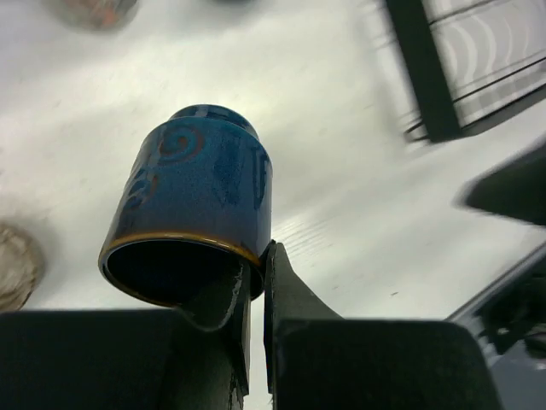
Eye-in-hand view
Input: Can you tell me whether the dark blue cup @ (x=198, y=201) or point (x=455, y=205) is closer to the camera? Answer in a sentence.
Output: Measured from the camera, the closer of the dark blue cup @ (x=198, y=201) and point (x=455, y=205) is the dark blue cup @ (x=198, y=201).
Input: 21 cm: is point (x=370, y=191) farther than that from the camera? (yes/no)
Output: yes
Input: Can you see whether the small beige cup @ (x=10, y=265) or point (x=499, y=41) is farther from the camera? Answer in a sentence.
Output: Of the pair the small beige cup @ (x=10, y=265) and point (x=499, y=41), the one farther out is point (x=499, y=41).
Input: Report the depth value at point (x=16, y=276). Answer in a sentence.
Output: The camera is separated from point (x=16, y=276) by 9.3 in.
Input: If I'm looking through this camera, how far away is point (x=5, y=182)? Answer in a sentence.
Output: Measured from the camera, point (x=5, y=182) is 9.5 in away.
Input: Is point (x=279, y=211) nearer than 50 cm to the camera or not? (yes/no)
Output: yes
